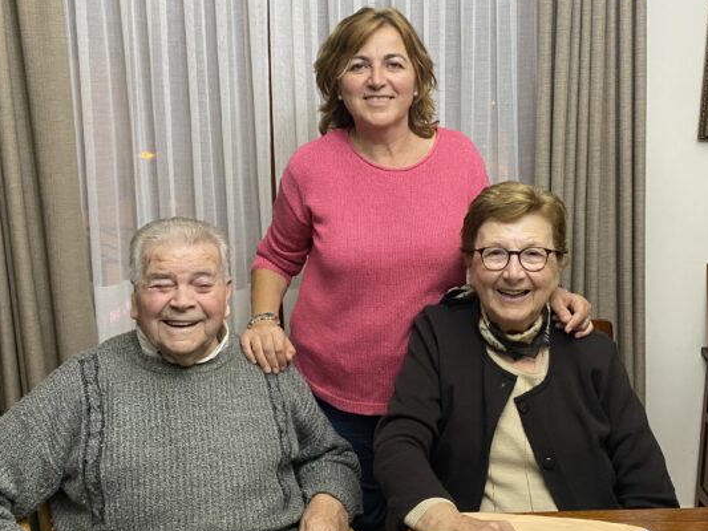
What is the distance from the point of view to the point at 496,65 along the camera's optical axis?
230 centimetres

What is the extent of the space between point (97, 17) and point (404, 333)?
4.58ft

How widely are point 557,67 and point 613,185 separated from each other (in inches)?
16.2

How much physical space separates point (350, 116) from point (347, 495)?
924 mm

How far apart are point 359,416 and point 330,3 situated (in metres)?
1.26

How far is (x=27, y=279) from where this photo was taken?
7.51 ft

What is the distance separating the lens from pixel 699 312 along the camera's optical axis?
249cm

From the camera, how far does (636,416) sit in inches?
58.8

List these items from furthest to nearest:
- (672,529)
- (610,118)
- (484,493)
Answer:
(610,118), (484,493), (672,529)

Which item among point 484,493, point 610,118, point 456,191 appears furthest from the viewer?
point 610,118

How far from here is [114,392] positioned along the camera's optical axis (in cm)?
148

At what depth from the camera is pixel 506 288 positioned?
149 centimetres

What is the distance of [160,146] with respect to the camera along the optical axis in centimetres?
235

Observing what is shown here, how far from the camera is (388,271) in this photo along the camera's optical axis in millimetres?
1693

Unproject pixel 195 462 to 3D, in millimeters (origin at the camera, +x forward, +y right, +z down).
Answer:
(1446, -304, 382)

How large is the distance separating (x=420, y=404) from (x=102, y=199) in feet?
4.51

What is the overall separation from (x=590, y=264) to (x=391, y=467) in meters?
1.22

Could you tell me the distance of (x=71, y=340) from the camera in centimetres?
233

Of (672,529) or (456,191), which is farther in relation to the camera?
(456,191)

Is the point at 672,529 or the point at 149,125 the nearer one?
the point at 672,529

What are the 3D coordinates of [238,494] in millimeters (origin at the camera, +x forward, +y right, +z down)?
(1458, -225, 450)

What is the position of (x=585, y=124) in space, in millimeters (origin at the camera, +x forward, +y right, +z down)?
(2207, 713, -437)

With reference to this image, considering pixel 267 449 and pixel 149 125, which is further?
pixel 149 125
